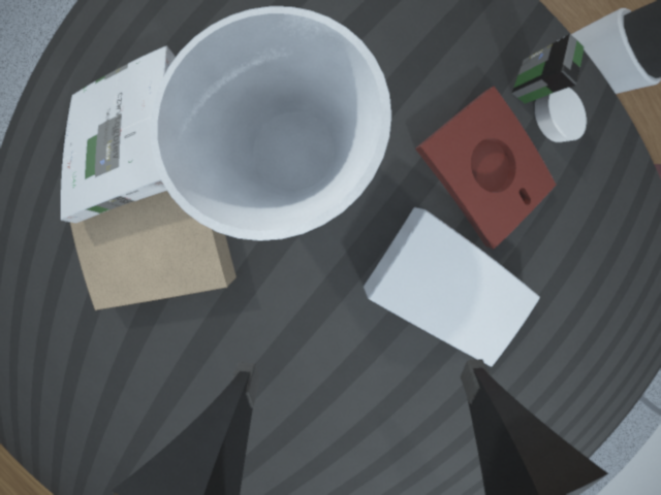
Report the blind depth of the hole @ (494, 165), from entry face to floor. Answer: Roughly 0.9 cm
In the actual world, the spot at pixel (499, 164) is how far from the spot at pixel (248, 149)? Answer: Roughly 16.9 cm
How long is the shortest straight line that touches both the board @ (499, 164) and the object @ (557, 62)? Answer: Roughly 1.9 cm
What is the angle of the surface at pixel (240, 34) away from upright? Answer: Roughly 7°
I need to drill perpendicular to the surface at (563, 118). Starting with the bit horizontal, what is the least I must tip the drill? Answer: Roughly 90°
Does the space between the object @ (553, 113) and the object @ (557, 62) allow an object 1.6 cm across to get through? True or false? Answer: False
